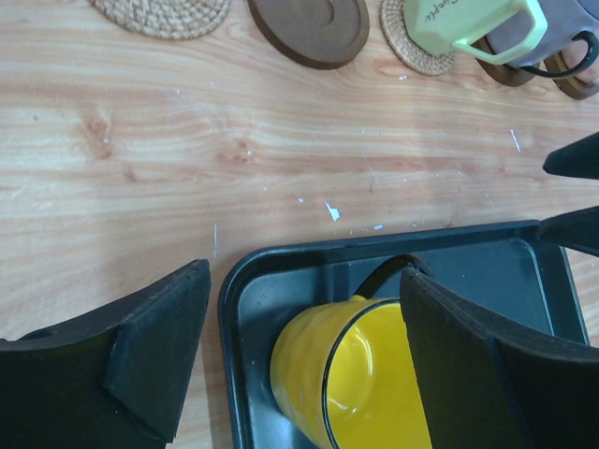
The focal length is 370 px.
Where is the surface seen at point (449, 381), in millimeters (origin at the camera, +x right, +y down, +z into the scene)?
(37, 40, 94)

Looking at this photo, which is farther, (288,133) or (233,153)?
(288,133)

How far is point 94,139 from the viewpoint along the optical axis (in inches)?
8.78

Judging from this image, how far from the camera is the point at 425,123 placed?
346 mm

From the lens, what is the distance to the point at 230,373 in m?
0.21

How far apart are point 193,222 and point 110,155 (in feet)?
0.21

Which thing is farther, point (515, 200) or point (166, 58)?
point (515, 200)

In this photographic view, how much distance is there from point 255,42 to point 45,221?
195 mm

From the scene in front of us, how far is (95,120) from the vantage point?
0.23 m

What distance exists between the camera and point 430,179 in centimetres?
33.4

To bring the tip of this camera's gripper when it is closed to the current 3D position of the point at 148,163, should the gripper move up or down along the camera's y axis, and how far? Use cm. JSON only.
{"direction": "up", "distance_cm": 6.0}

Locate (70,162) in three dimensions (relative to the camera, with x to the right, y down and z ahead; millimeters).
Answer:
(-140, -39, 215)

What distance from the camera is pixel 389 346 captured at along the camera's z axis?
24.3 cm

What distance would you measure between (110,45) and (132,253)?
5.45 inches

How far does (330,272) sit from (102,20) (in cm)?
23.2

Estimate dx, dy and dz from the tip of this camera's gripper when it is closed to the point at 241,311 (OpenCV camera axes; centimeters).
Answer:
(-4.1, 3.6, 9.0)

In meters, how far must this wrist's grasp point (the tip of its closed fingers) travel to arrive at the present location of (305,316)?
0.09

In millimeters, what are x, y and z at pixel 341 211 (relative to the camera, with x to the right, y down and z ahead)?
(28, -13, 288)

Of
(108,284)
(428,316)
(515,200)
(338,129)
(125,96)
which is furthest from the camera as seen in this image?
(515,200)

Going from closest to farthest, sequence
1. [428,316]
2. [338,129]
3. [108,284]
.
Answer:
[428,316] → [108,284] → [338,129]

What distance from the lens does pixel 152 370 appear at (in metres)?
0.09

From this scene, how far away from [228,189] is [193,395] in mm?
133

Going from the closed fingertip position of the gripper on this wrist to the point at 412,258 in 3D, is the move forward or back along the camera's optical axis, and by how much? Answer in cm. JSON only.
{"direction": "forward", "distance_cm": 7.6}

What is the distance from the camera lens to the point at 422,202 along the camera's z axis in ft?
1.07

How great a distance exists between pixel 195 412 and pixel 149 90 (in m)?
0.21

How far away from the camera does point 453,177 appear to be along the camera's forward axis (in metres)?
0.35

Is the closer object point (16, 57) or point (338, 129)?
point (16, 57)
